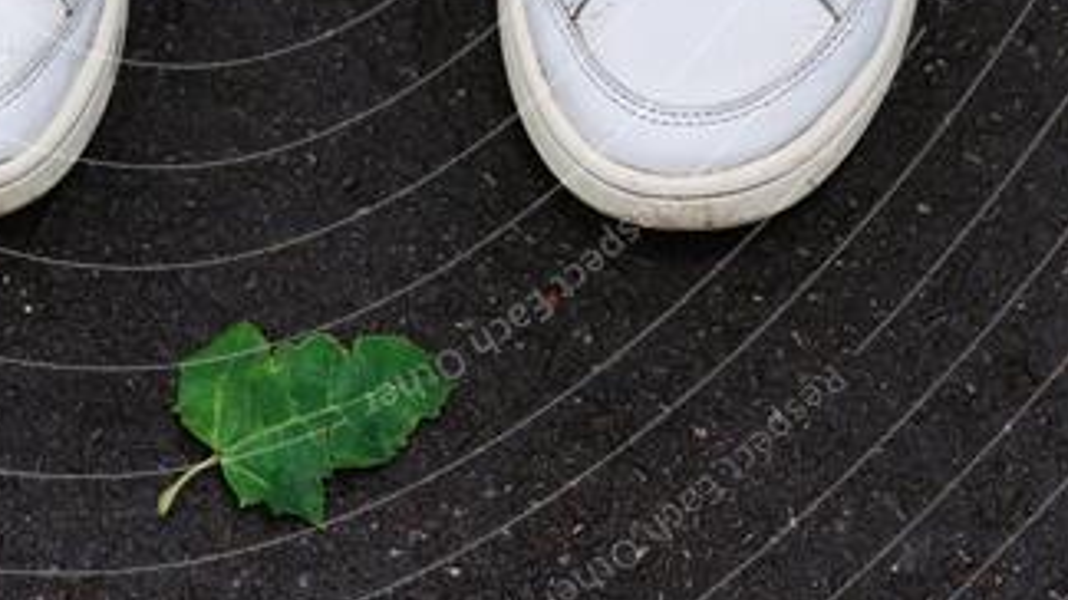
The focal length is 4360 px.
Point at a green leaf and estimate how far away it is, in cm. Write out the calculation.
Pixel: (301, 410)
Opposite edges: (192, 433), (449, 384)
Span in the image = √((449 - 192)² + (433 - 384)²) = 262 px
Real span ≈ 6.6 cm
Distance from the camera = focal length × real span / span in the image = 4360 × 6.6 / 262 = 109.8 cm
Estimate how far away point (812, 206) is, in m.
1.121
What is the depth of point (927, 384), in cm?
110.7
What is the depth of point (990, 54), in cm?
114.0
